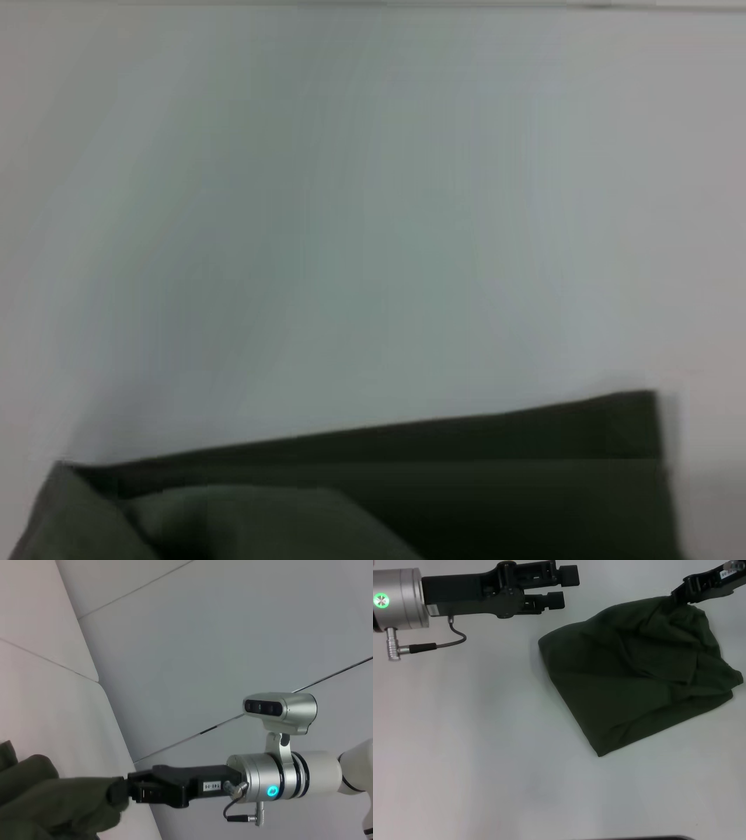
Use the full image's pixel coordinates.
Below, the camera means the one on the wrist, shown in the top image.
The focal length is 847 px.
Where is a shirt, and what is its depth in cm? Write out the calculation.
Position in the image: (411, 498)
Endpoints: (43, 490), (670, 490)
Span in the image = 670 - 43 = 627 px
True span ≈ 24.0 cm
Depth = focal length * true span / span in the image = 847 * 24.0 / 627 = 32.4 cm
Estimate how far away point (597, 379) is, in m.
0.301
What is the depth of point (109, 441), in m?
0.363
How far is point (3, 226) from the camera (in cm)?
45.7
